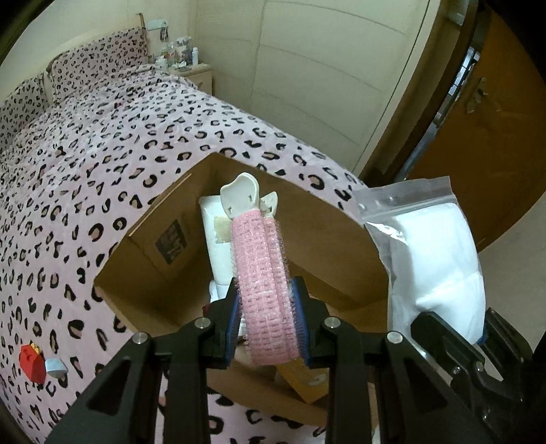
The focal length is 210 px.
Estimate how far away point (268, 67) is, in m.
0.929
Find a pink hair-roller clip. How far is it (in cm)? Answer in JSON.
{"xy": [264, 277], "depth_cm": 9.7}
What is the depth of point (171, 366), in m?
0.052
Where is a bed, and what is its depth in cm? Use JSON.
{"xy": [102, 154], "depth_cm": 38.8}
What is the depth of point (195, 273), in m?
0.258
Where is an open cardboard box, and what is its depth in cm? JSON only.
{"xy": [328, 222], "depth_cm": 17.9}
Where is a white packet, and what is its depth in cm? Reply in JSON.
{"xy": [438, 262], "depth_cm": 7.7}
